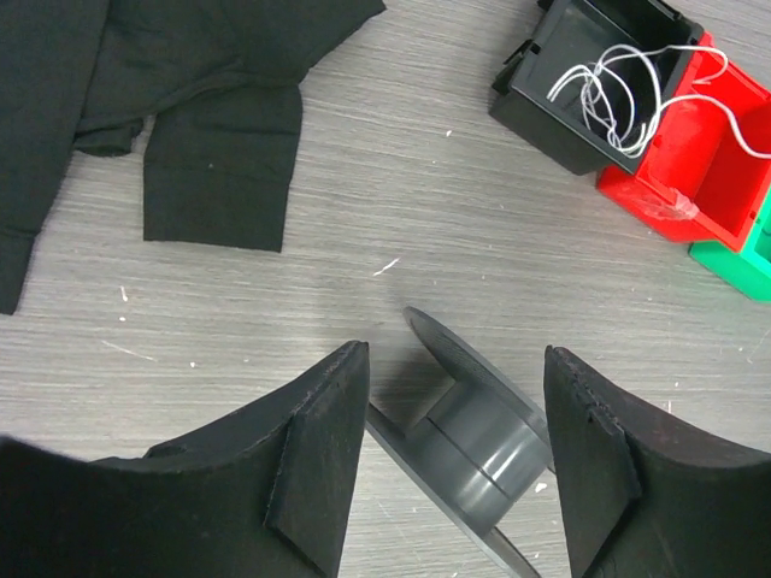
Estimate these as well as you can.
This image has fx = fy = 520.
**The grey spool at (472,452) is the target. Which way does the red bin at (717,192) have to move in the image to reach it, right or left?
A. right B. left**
B

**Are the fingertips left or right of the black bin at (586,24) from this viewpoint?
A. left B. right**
A

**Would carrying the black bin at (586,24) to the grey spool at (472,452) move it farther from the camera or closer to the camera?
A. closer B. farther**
A

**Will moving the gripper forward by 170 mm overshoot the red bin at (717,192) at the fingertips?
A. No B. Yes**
A

